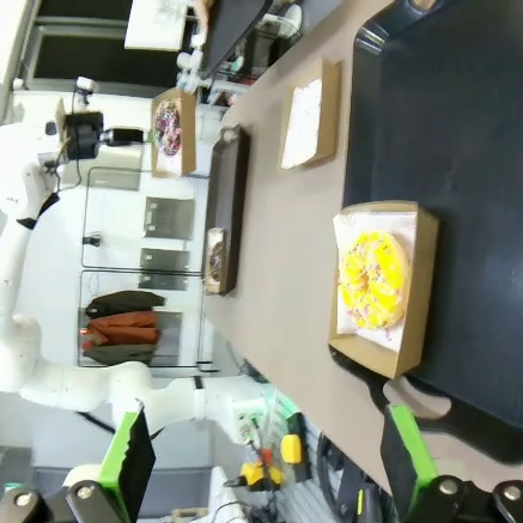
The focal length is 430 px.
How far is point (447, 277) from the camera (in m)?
0.34
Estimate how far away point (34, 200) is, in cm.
67.5
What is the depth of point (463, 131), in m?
0.31
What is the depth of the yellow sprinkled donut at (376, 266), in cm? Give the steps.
True size: about 9.0 cm
Edges: (368, 328), (379, 231)
Size in the image = sqrt((379 - 368)^2 + (328 - 231)^2) = 98 px
Distance = focal length * true size / size in the image = 430 * 9.0 / 98 = 39.5 cm
